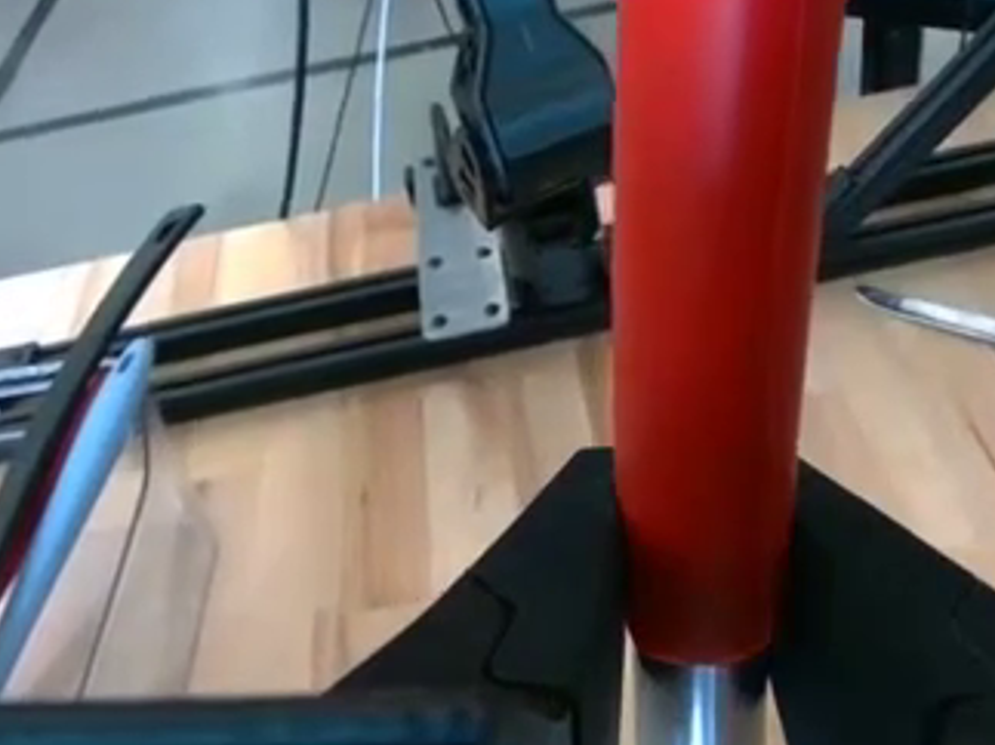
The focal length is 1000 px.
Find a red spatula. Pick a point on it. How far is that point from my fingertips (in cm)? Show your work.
Where the fingertips would meet: pixel (692, 494), depth ≈ 11.0 cm
Red spatula: pixel (731, 189), depth ≈ 7.1 cm
Forward = object depth - fingertip depth = 7.1 - 11.0 = -3.9 cm
Right of the fingertips ≈ -0.1 cm
Down from the fingertips ≈ -2.8 cm
Total distance = sqrt(forward^2 + right^2 + down^2) = sqrt((-3.9)^2 + (-0.1)^2 + (-2.8)^2) = 4.8 cm
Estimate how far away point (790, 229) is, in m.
0.07
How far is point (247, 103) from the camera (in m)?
2.73
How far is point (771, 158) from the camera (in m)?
0.07
